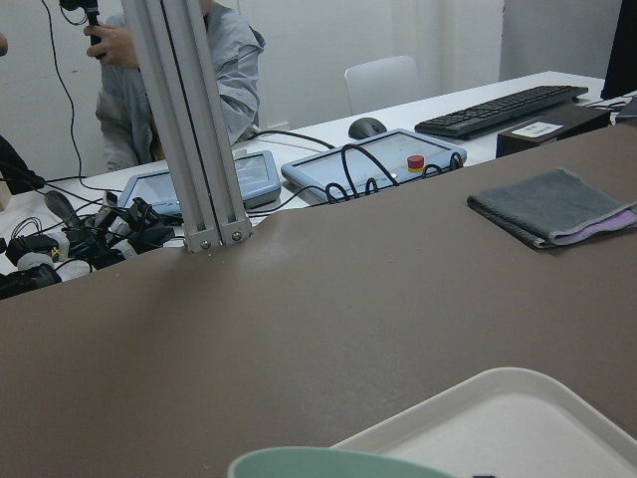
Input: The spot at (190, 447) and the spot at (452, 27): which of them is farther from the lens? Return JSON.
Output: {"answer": "spot at (452, 27)"}
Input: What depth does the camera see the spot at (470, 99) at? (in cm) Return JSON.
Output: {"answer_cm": 126.9}
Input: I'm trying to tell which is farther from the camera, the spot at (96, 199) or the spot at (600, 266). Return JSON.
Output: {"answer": "spot at (96, 199)"}
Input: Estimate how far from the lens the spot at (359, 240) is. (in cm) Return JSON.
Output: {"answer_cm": 47.3}
